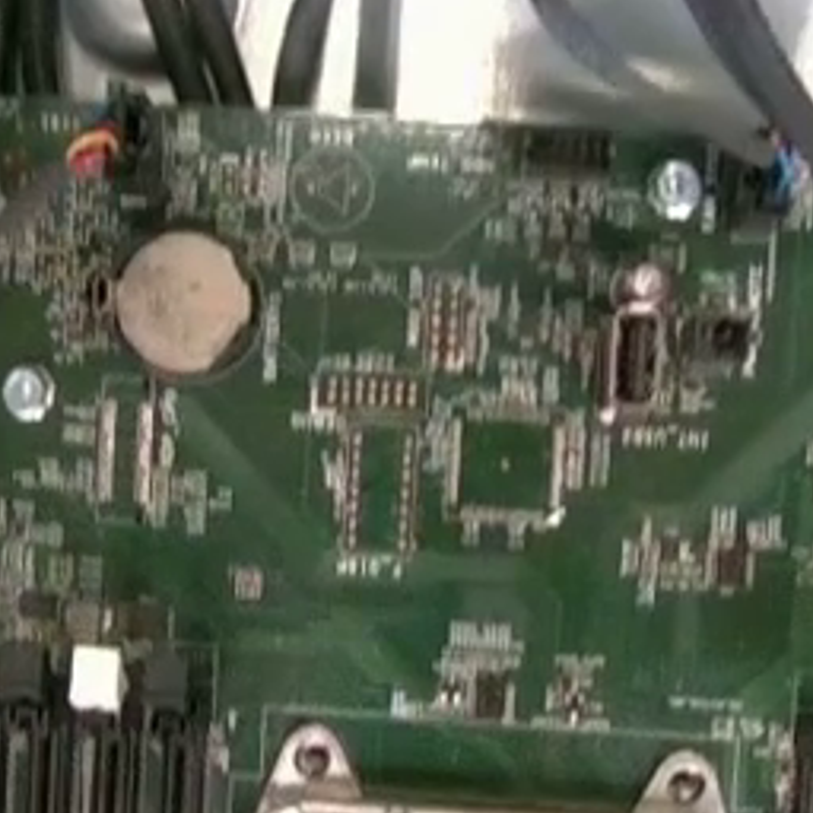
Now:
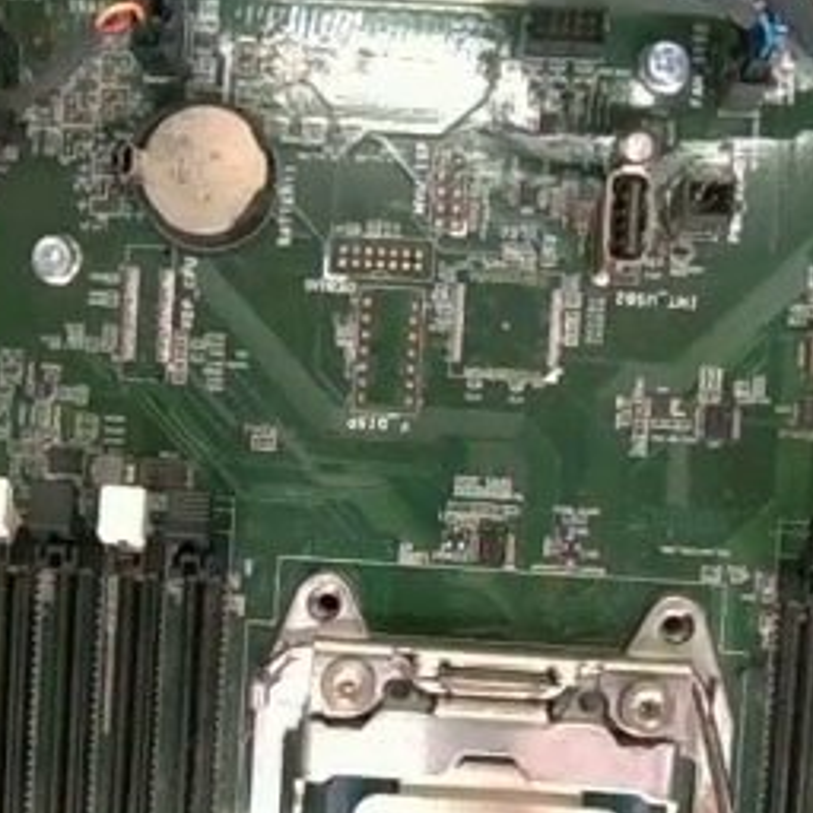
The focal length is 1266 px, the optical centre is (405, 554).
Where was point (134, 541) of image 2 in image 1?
[109, 705]
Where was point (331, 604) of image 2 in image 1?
[320, 759]
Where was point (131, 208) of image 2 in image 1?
[107, 338]
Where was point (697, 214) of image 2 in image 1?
[709, 348]
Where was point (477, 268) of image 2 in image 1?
[475, 403]
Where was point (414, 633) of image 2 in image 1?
[407, 792]
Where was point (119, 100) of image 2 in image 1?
[94, 223]
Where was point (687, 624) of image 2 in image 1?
[697, 781]
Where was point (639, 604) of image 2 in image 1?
[647, 761]
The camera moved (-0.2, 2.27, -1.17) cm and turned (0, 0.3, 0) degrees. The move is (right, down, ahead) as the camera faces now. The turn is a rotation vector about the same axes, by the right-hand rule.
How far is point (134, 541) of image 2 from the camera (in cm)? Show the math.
Same point in image 1: (109, 705)
Lens distortion: small
With the camera's turn undone = (109, 705) rotated by (0, -0.3, 0) degrees = (102, 705)
Shift in y = 705 - 541 = 164 px
Pixels from centre = 705 - 554 = 151 px
Depth = (focal length · move down - pixels from centre · move ahead) / shift = (1266 · 2.27 - 151 · (-1.17)) / 164 = (2873.82 - (-176.67)) / 164 = 3050.49 / 164 = 18.6 cm
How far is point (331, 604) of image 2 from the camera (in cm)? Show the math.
Same point in image 1: (320, 759)
Lens distortion: small
With the camera's turn undone = (320, 759) rotated by (0, -0.3, 0) degrees = (313, 759)
Shift in y = 759 - 604 = 155 px
Pixels from centre = 759 - 554 = 205 px
Depth = (focal length · move down - pixels from centre · move ahead) / shift = (1266 · 2.27 - 205 · (-1.17)) / 155 = (2873.82 - (-239.85)) / 155 = 3113.67 / 155 = 20.1 cm
